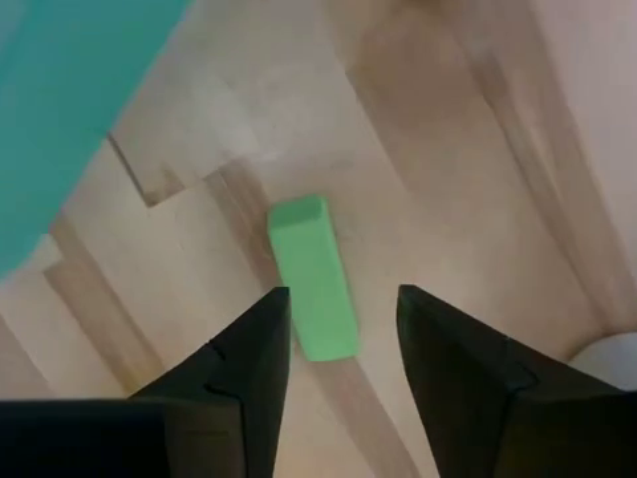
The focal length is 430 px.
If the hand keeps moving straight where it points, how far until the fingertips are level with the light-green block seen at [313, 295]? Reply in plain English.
Looking down the gripper's axis, the fingertips are behind the light-green block seen at [313, 295] by 4.2 centimeters.
